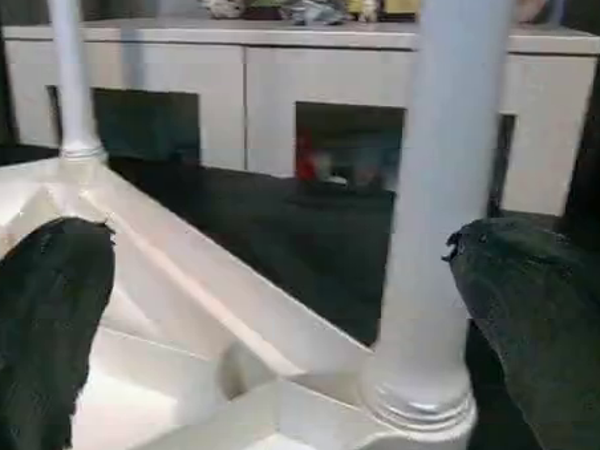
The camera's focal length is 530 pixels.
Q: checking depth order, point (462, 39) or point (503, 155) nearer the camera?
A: When point (462, 39) and point (503, 155) are compared by distance to the camera, the closer is point (462, 39).
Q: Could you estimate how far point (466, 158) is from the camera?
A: Relative to the camera, point (466, 158) sits at a depth of 8.1 inches.
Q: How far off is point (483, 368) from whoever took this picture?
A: Seen from the camera, point (483, 368) lies at a depth of 11.1 inches.
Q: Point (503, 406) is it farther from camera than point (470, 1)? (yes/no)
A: Yes
